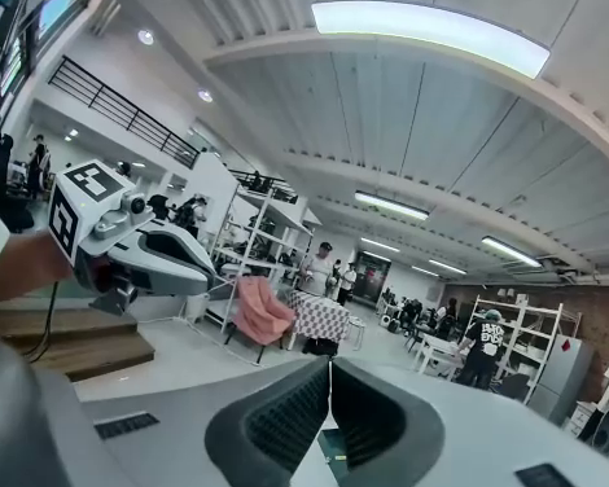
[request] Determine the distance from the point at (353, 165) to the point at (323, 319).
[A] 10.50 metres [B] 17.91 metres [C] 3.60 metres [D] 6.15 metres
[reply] C
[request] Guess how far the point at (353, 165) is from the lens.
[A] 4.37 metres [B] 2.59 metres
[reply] A
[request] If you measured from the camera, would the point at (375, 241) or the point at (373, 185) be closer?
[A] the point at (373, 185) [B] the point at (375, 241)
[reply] A
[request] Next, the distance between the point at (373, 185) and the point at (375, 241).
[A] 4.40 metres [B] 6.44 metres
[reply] A
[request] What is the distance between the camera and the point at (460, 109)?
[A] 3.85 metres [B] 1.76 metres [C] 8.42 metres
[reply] B
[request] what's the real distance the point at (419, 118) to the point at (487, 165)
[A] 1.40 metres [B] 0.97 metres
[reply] A
